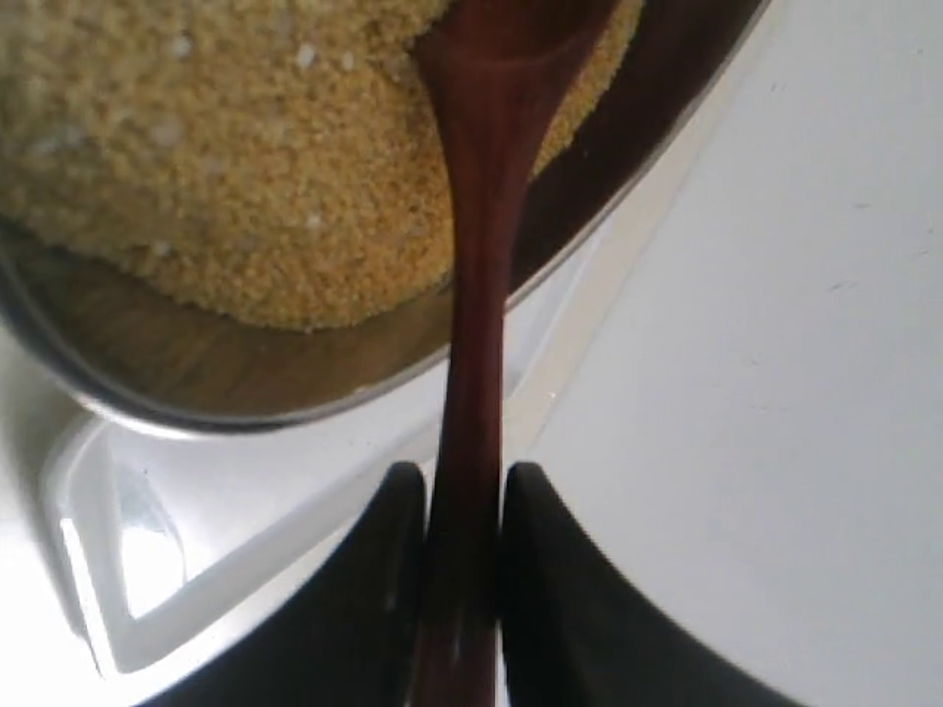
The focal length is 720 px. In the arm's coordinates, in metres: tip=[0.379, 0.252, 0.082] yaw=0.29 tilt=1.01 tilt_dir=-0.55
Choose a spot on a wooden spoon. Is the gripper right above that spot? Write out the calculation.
Wooden spoon: at (503, 59)
Spot straight below the gripper: (140, 204)
Gap right in the picture ≈ 0.046 m
Gap up in the picture ≈ 0.044 m
Picture right, in the arm's axes = (cos(yaw), sin(yaw)) = (cos(0.29), sin(0.29)) = (0.958, 0.286)
Picture up, in the arm's axes = (-sin(yaw), cos(yaw)) = (-0.286, 0.958)
Move = gap right · picture right + gap up · picture up = 0.046 · (0.958, 0.286) + 0.044 · (-0.286, 0.958) = (0.031, 0.055) m
Goal = tip + move = (0.379, 0.252) + (0.031, 0.055) = (0.410, 0.307) m
Distance to move = √(0.031² + 0.055²) = 0.063 m
Lined up (within 0.02 m)? 0.063 ≥ 0.02, so no
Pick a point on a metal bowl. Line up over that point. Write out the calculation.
Metal bowl: at (152, 361)
Spot straight below the gripper: (140, 204)
Gap right in the picture ≈ -0.021 m
Gap up in the picture ≈ 0.041 m (measured in the arm's xy plane; from this camera angle, the point appears below the landing spot)
Picture right, in the arm's axes = (cos(yaw), sin(yaw)) = (cos(0.29), sin(0.29)) = (0.958, 0.286)
Picture up, in the arm's axes = (-sin(yaw), cos(yaw)) = (-0.286, 0.958)
Move = gap right · picture right + gap up · picture up = -0.021 · (0.958, 0.286) + 0.041 · (-0.286, 0.958) = (-0.032, 0.033) m
Goal = tip + move = (0.379, 0.252) + (-0.032, 0.033) = (0.347, 0.285) m
Distance to move = √((-0.032)² + 0.033²) = 0.046 m
Lined up already (within 0.02 m)? 0.046 ≥ 0.02, so no
